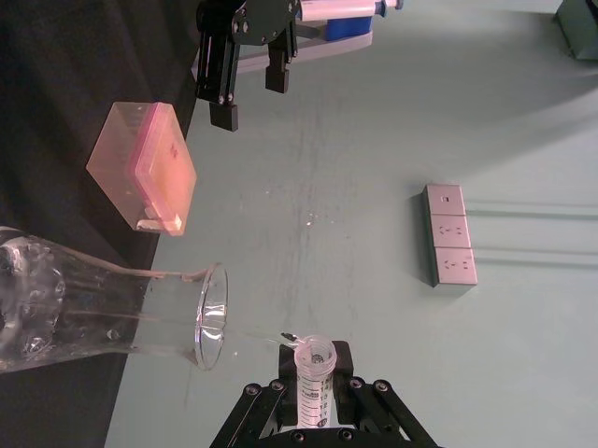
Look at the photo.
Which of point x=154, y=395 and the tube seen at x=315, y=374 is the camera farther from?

point x=154, y=395

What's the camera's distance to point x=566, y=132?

39.3 inches

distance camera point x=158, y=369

28.2 inches

